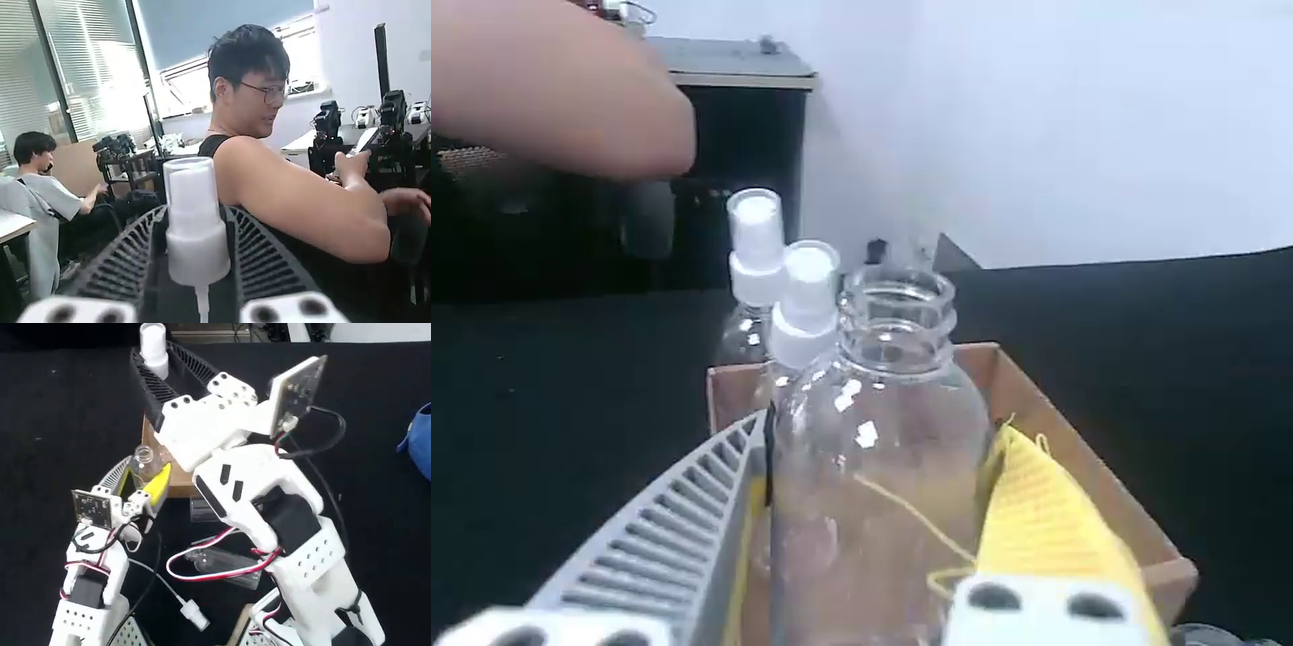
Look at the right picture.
* **line length the uncapped bottle at pixel (881, 405) to point (870, 119) (mm):** 1495
* **the uncapped bottle at pixel (881, 405) depth estimate (mm):** 103
* **measured distance point (1286, 262) to point (1038, 320) (mm):** 350
* **depth of point (988, 111) (mm):** 1139
